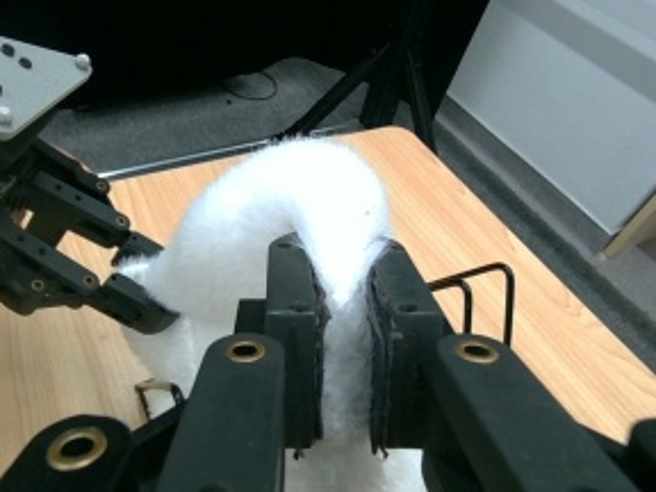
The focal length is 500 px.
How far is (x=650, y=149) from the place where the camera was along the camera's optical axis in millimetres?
1262

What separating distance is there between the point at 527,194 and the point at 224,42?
3.427ft

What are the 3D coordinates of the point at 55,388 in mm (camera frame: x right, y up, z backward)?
(-185, -97, -323)

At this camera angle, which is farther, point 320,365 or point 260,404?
point 320,365

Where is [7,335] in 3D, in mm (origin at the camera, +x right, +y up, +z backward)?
(-230, -65, -339)

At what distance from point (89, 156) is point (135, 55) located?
12.74 inches

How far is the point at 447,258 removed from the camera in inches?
18.75

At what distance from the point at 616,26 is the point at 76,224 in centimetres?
140.0

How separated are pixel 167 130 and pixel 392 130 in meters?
1.071

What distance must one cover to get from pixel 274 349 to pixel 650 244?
1734mm

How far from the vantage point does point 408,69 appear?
4.682ft

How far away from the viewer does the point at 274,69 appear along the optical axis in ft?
6.013

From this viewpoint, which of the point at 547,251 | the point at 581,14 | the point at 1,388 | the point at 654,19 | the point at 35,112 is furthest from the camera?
the point at 547,251

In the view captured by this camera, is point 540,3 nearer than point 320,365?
No

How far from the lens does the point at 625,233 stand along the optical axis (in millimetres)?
1376

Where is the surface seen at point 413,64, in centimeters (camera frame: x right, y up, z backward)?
(23.9, 51.3, -141.7)

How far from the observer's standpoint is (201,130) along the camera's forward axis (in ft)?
4.974

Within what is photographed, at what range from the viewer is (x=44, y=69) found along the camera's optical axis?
0.174 m

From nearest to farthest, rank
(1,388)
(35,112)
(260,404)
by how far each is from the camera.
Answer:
1. (260,404)
2. (35,112)
3. (1,388)

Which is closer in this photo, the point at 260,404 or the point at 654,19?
the point at 260,404

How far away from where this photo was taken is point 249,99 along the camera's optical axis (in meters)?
1.677

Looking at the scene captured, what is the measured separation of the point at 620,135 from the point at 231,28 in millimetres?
1122

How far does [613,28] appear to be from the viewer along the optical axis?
124.8cm
